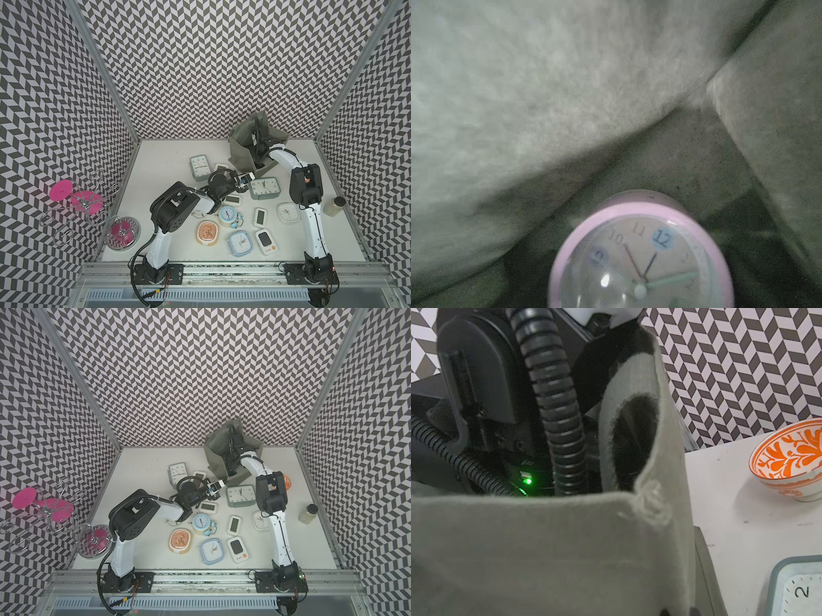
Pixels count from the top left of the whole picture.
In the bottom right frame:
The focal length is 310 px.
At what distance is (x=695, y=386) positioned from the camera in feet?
2.180

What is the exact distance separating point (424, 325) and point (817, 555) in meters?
0.535

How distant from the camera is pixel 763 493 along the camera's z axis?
0.382 meters

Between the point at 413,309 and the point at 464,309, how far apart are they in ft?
1.303

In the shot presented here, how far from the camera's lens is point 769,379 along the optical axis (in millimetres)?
557

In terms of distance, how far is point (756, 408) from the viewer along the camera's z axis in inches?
23.94

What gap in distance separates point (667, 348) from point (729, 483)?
13.46 inches

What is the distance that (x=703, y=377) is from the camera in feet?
2.106

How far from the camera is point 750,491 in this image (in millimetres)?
398

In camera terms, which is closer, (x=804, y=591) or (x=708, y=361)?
(x=804, y=591)

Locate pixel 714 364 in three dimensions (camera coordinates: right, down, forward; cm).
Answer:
(20.5, -19.0, 60.6)

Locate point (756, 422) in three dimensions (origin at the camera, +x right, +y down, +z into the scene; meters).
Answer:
(0.300, -0.079, 0.629)

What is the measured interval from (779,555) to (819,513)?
2.44 inches

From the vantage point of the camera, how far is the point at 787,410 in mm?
571

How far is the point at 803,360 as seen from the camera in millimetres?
501

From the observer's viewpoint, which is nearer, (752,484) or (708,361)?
(752,484)
